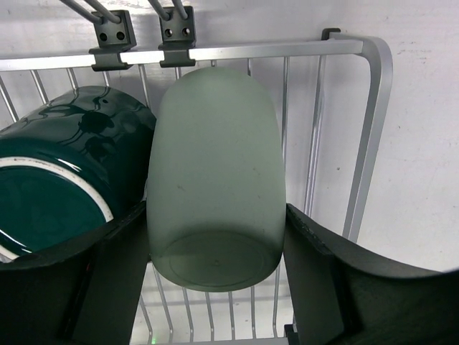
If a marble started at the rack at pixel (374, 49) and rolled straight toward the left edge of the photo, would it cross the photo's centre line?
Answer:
yes
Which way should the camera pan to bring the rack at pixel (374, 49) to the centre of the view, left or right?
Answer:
right
